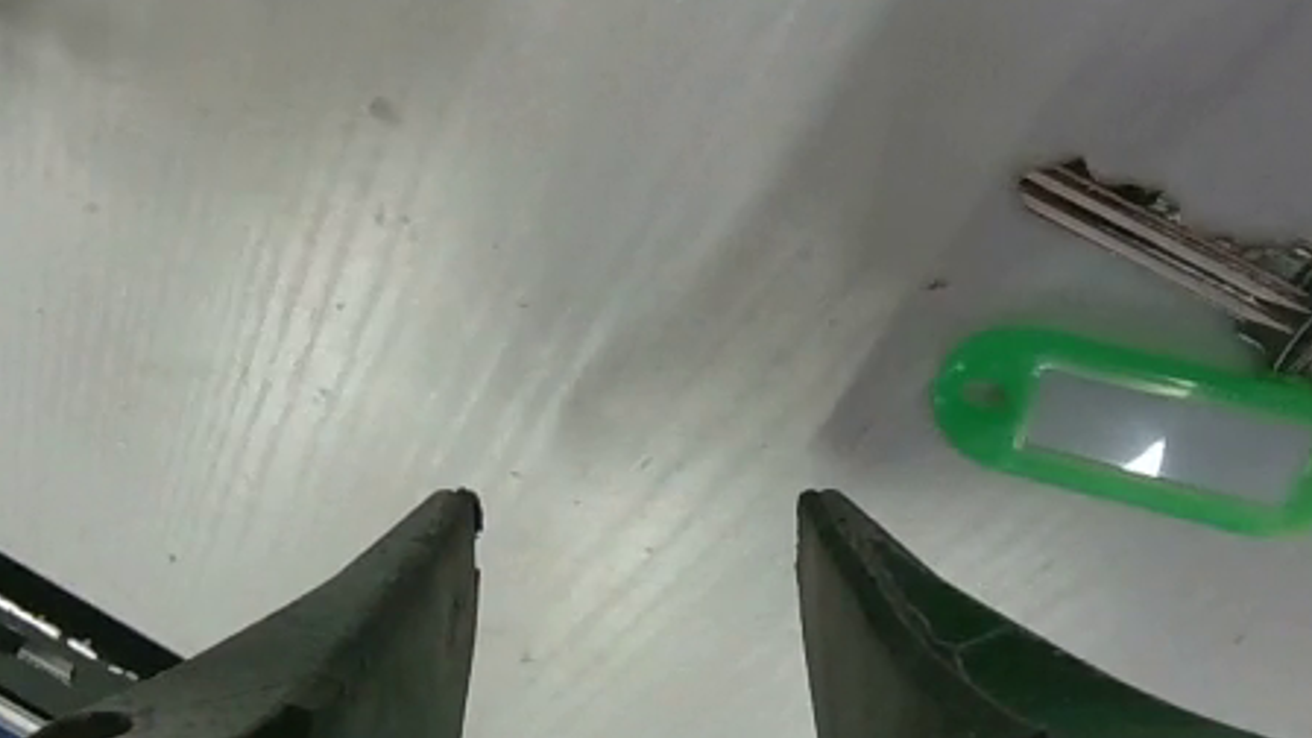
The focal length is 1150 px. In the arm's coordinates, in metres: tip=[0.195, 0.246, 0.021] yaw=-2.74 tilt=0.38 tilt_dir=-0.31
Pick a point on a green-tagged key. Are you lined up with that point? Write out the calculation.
Green-tagged key: at (1184, 437)
Going straight down, the gripper lands at: (669, 441)
Error right in the picture: about 0.064 m
Error up in the picture: about 0.017 m
Picture right, in the arm's axes = (cos(yaw), sin(yaw)) = (cos(-2.74), sin(-2.74)) = (-0.920, -0.391)
Picture up, in the arm's axes = (-sin(yaw), cos(yaw)) = (0.391, -0.920)
Move = error right * picture right + error up * picture up = 0.064 * (-0.920, -0.391) + 0.017 * (0.391, -0.920) = (-0.052, -0.041) m
Goal = tip + move = (0.195, 0.246) + (-0.052, -0.041) = (0.143, 0.205) m
Distance to move = sqrt((-0.052)^2 + (-0.041)^2) = 0.066 m
Lined up (within 0.02 m)? 0.066 >= 0.02, so no
